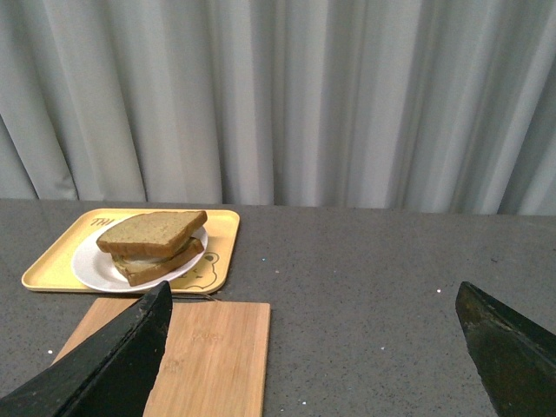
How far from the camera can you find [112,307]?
461 mm

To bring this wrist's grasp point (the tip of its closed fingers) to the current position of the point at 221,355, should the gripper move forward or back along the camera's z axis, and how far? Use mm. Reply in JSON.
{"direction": "forward", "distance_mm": 282}

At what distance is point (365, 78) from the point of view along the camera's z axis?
0.626 m

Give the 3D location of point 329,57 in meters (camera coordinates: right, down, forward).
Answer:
(0.088, -0.265, 0.590)

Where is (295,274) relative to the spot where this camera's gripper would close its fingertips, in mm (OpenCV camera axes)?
(19, 73, 437)

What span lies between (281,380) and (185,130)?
461 mm

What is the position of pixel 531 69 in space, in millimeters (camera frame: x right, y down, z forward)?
(421, -238, 571)

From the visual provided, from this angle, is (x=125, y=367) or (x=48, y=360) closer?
(x=125, y=367)

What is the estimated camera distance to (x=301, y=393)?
37.0 cm

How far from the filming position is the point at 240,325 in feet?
1.414

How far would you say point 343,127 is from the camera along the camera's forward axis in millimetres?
679

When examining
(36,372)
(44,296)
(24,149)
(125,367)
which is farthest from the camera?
(24,149)

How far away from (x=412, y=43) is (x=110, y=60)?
511mm

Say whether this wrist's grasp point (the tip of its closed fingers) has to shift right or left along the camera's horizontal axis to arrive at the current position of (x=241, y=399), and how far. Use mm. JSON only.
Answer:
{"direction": "left", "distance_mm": 44}

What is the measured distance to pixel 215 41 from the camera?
595 mm

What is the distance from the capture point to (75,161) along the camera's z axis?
70.7 centimetres

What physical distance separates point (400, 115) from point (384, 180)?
0.132 metres

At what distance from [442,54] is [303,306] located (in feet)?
1.619

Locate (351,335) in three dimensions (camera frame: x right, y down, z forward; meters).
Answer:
(0.092, 0.155, 0.434)

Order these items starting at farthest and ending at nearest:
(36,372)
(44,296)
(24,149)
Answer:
1. (24,149)
2. (44,296)
3. (36,372)

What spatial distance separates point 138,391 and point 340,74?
633 millimetres

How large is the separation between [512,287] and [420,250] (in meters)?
0.141

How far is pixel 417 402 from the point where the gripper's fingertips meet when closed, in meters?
0.344

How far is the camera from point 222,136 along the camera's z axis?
68.4 centimetres

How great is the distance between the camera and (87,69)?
0.581 m

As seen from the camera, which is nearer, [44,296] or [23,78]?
[44,296]
